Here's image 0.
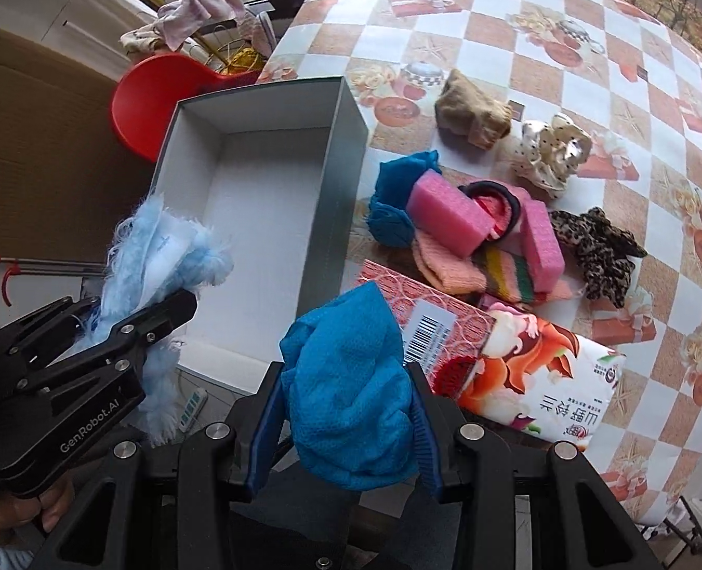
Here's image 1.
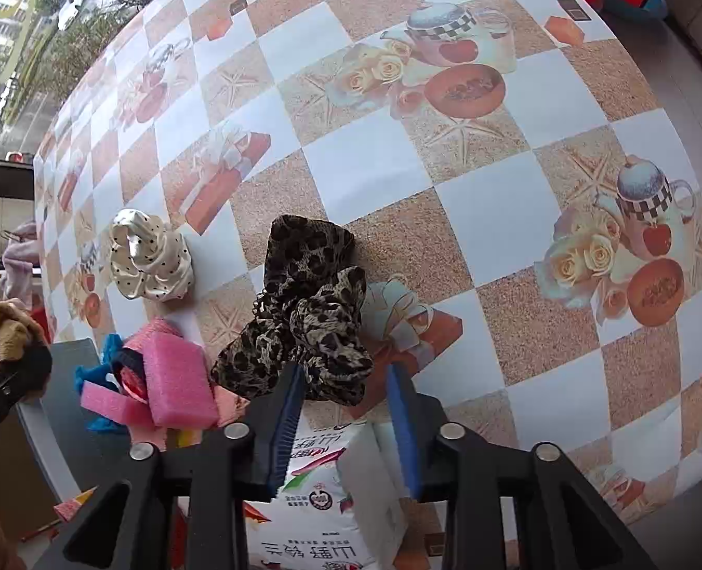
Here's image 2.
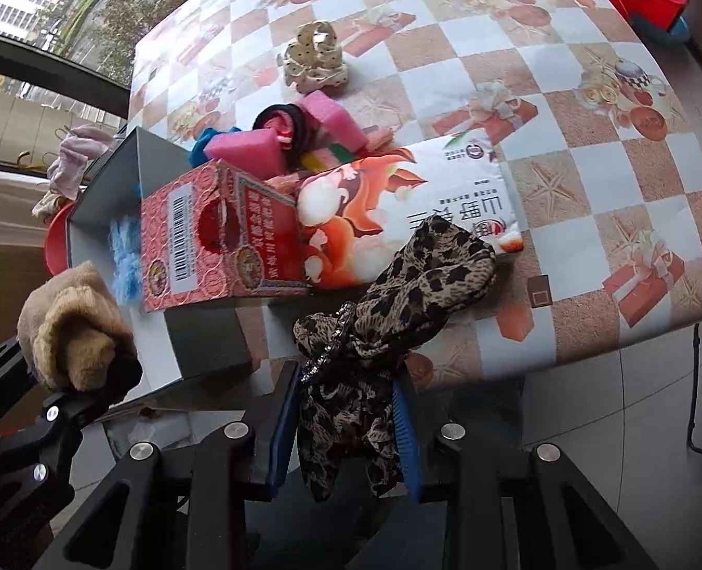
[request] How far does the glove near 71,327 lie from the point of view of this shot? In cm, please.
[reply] Looks like 9.0cm.
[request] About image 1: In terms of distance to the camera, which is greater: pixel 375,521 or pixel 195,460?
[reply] Pixel 375,521 is further away.
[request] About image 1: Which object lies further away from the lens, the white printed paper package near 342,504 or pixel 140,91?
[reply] Pixel 140,91 is more distant.
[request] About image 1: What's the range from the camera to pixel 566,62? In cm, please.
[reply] It's about 13.8cm away.
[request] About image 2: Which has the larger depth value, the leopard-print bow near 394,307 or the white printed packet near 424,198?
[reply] The white printed packet is the more distant one.
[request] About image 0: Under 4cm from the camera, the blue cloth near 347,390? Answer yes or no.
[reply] No.
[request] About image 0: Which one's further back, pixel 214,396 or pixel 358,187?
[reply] Pixel 214,396 is farther.
